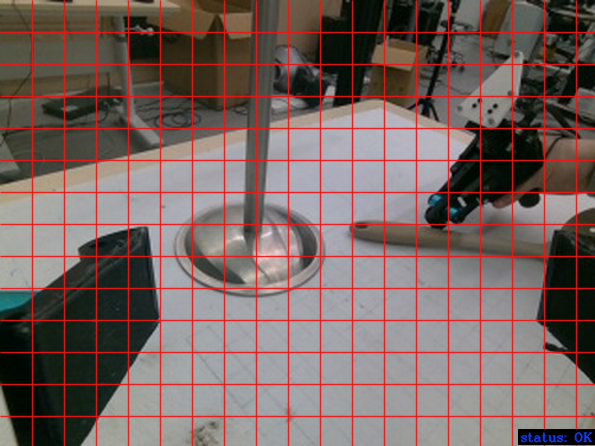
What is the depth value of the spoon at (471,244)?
It's 0.444 m away.
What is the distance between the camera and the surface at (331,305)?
Estimated at 0.356 m.
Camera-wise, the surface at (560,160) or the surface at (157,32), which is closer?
The surface at (560,160) is in front.
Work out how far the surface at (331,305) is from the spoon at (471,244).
Just about 0.192 m.
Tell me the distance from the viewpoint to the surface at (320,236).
It's about 0.434 m away.
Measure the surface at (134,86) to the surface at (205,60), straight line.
My estimate is 0.588 m.
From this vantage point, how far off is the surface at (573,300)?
0.078 m from the camera.
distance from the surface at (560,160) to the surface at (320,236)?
It's about 0.260 m.
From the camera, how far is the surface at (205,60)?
Estimated at 2.294 m.
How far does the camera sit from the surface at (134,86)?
Depth: 2.578 m.
